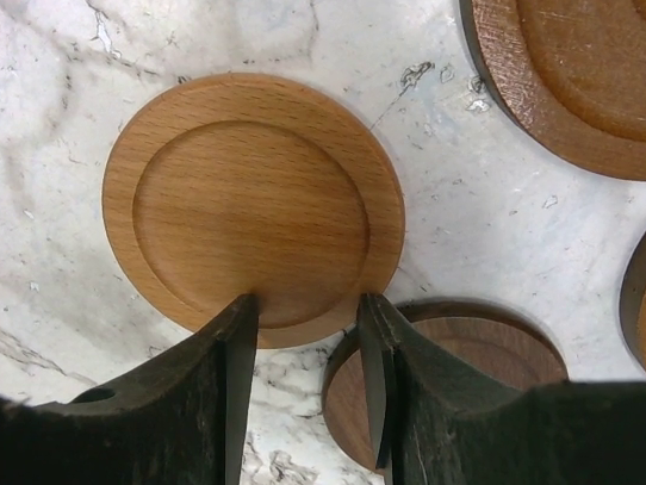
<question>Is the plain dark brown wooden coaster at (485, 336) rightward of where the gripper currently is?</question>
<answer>yes</answer>
